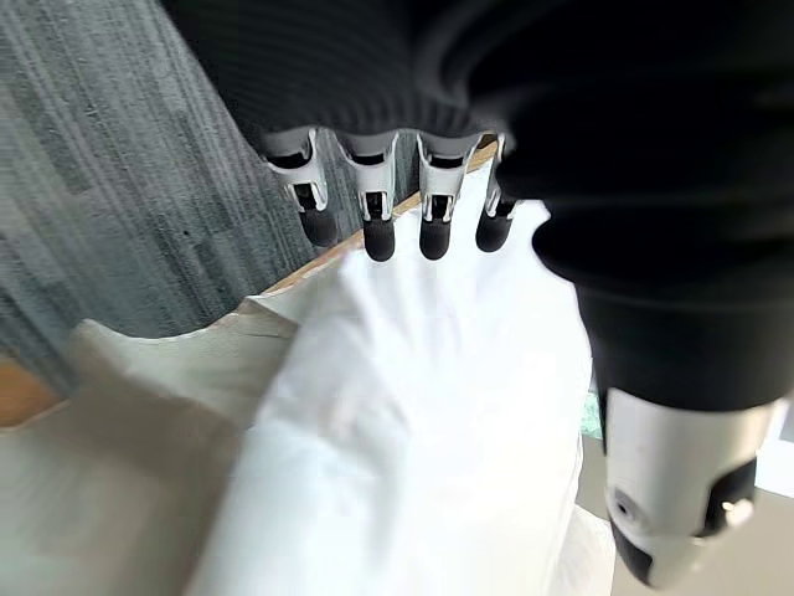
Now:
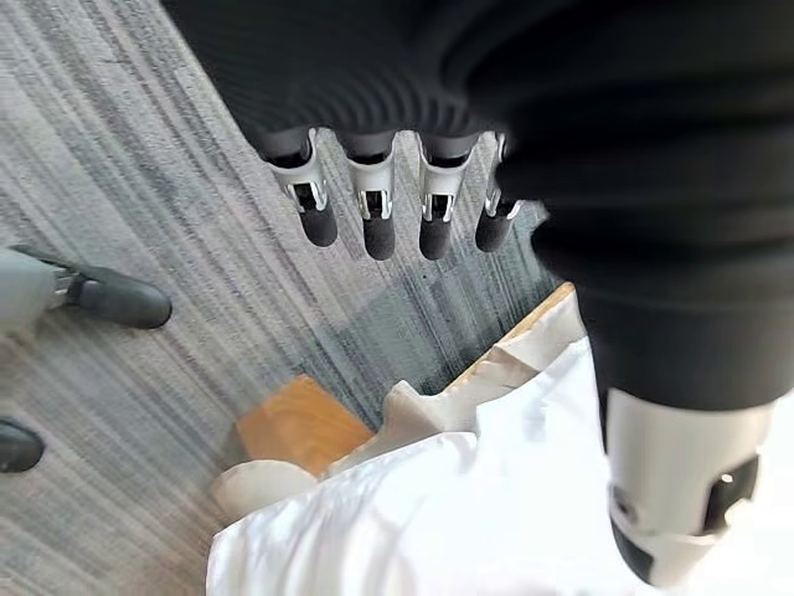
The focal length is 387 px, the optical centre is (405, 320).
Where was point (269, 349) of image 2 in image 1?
out of view
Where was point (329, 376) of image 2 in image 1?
[28, 347]
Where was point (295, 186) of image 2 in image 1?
on the gripper
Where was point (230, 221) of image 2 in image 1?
out of view
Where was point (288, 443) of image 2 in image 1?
out of view
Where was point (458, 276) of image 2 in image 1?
[233, 241]
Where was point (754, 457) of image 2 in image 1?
on the gripper
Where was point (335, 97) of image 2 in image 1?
on the gripper
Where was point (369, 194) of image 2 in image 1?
on the gripper
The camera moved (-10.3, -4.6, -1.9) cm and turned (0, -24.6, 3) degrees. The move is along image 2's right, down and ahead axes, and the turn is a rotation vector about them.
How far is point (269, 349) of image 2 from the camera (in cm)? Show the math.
Same point in image 1: out of view, so can't triangulate
Depth: about 63.2 cm
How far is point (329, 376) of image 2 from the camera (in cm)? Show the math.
Same point in image 1: (28, 347)
Lens distortion: small
Without the rotation = (28, 347) rotated by (0, 24.6, -3) degrees = (268, 352)
Shift in x = 268 - 329 = -61 px
Pixels from centre = 268 - 405 = -137 px
Depth = (focal length * move right - pixels from centre * move ahead) / shift = (387 * (-10.3) - (-137) * (-1.9)) / (-61) = (-3986.1 - 260.3) / (-61) = -4246.4 / (-61) = 69.6 cm
